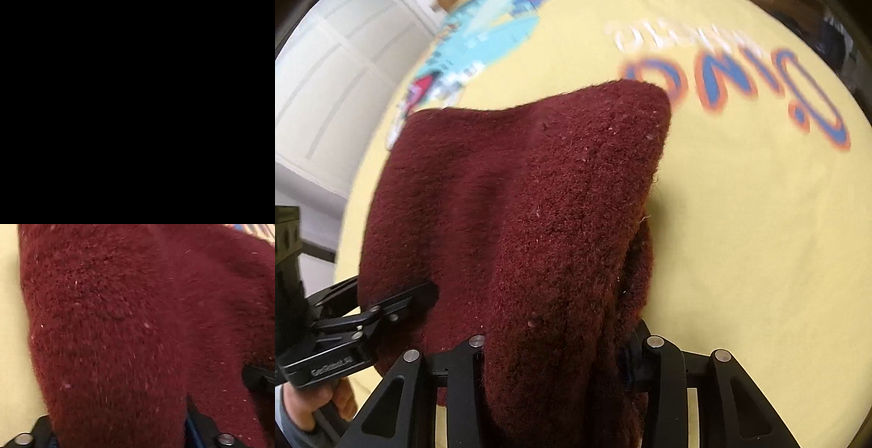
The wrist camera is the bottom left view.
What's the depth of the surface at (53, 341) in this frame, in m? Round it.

0.08 meters

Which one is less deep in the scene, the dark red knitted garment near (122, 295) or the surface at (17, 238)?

The dark red knitted garment near (122, 295)

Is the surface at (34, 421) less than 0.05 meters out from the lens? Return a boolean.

False

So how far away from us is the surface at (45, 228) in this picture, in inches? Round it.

4 inches

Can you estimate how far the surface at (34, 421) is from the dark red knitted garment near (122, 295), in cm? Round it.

11 centimeters

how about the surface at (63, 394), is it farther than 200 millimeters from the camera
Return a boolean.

False

